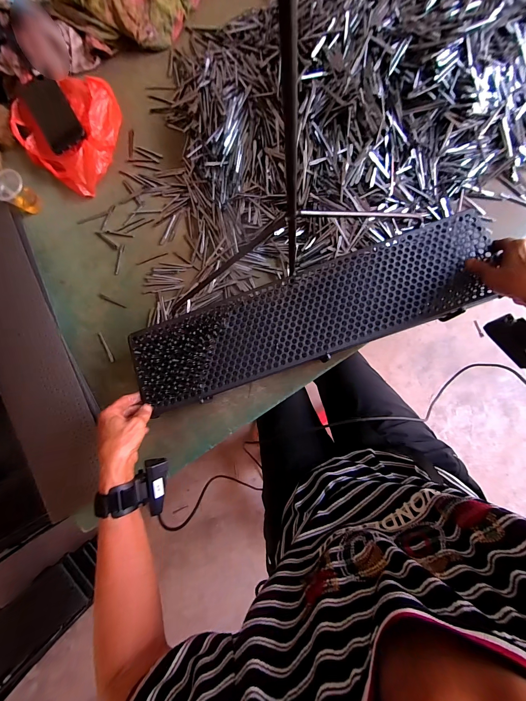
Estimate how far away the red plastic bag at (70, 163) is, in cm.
59.0
